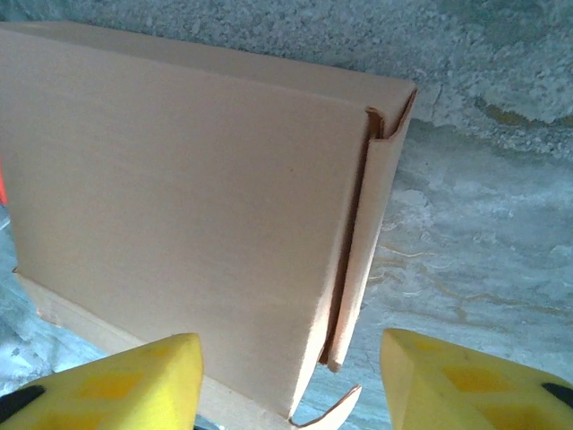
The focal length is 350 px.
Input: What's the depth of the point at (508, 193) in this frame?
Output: 0.112 metres.
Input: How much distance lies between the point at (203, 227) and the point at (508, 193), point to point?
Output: 0.097 metres.
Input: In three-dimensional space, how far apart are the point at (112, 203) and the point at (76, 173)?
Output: 0.018 metres.
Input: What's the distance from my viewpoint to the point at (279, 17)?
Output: 0.114 metres.
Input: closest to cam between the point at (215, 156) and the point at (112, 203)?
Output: The point at (215, 156).
